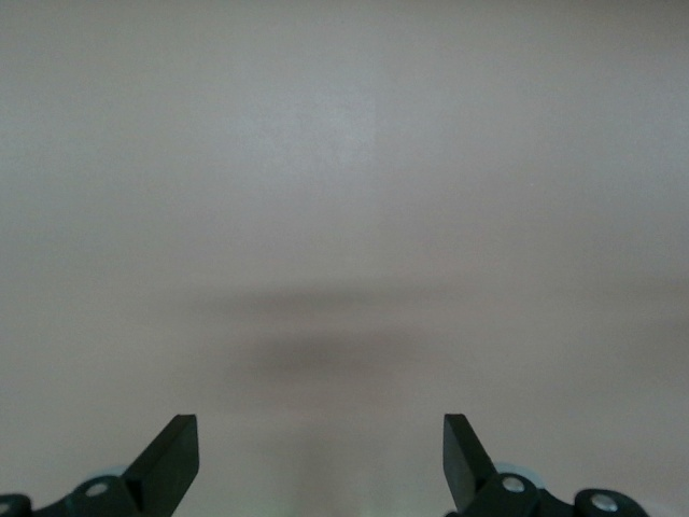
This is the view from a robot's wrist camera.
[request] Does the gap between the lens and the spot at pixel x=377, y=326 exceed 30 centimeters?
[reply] yes
